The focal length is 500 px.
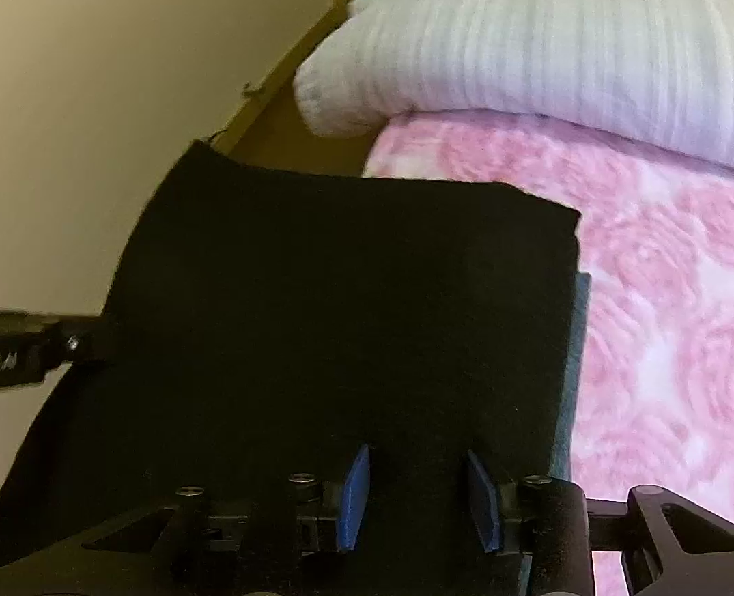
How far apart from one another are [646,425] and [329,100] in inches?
19.75

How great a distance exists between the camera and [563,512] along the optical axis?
7.7 centimetres

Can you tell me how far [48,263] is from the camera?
3.439ft

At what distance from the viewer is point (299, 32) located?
170.2 cm

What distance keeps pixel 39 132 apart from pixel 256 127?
0.737 meters

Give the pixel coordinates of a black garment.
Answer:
(344, 300)

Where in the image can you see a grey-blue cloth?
(576, 369)

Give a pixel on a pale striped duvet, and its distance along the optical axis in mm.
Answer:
(651, 34), 425 mm

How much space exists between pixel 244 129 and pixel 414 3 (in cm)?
108.0

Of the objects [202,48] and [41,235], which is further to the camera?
[202,48]

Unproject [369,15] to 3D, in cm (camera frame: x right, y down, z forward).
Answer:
(-0.3, -36.8, 58.4)

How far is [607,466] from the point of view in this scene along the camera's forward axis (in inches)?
12.69

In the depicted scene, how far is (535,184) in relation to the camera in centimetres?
47.4

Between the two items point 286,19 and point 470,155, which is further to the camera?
point 286,19

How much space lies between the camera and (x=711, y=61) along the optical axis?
400 millimetres

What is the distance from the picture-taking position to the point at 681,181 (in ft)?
1.471

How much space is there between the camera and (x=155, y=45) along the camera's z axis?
1.193 metres

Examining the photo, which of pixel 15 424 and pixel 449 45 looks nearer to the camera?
pixel 449 45

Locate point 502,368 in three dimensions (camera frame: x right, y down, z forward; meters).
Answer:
(0.045, 0.023, 0.161)

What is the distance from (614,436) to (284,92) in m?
1.584
